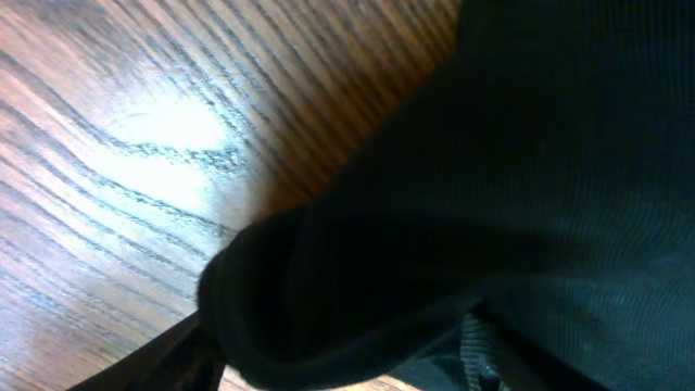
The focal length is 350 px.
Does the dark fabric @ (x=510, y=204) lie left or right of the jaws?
right
